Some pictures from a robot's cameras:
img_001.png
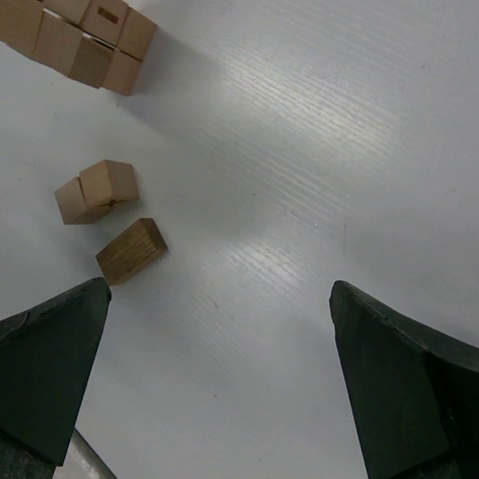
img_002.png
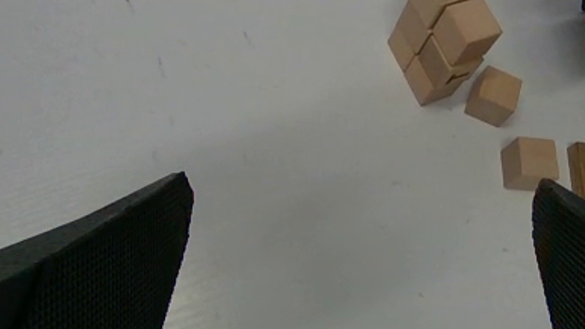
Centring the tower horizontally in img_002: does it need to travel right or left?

left

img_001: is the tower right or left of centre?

left

